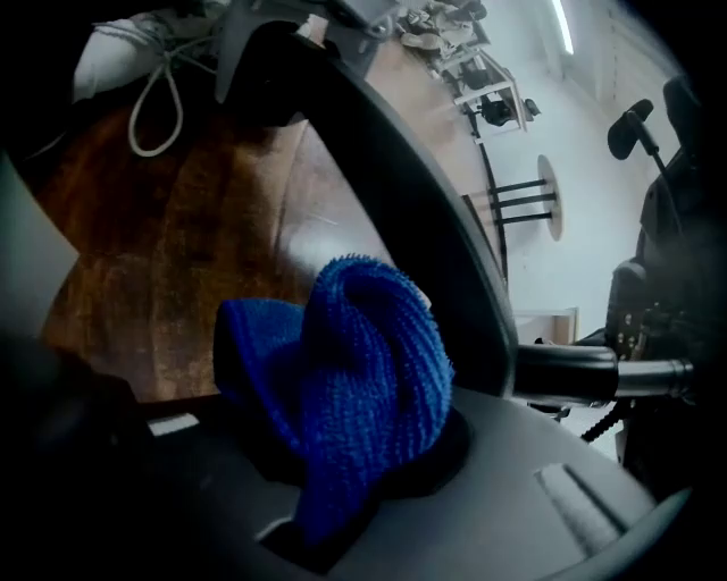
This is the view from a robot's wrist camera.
which is deeper the point at (365,247) or the point at (252,196)
The point at (365,247).
is the point at (324,235) behind the point at (231,211) depth-wise
Yes.
Is the point at (236,276) in excess of 0.096 m from the lens?
Yes.
What is the true 3D distance from the point at (312,150) to the point at (259,246)?
About 0.137 m.
